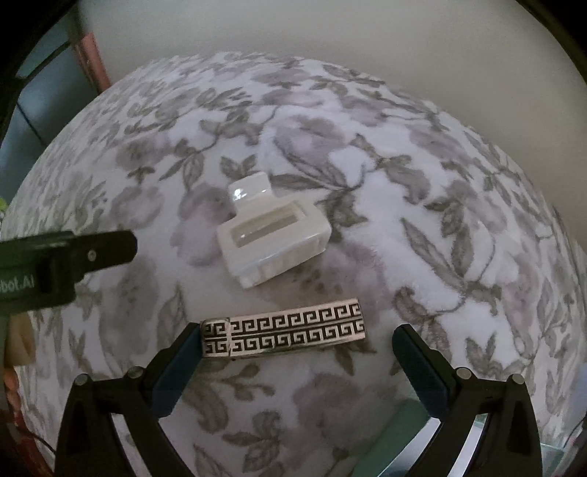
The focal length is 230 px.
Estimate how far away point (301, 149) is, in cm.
15.3
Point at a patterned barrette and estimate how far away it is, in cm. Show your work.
Pixel: (337, 321)
Opposite edges: (279, 311), (285, 352)
Size in the image = √((285 - 279)² + (352 - 311)²) = 41 px
Actual size ≈ 2.1 cm
Distance = focal length · actual size / size in the image = 230 · 2.1 / 41 = 11.8 cm
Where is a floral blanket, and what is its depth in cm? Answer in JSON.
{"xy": [445, 240], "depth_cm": 12.7}
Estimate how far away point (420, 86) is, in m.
0.223
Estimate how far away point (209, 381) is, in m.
0.103
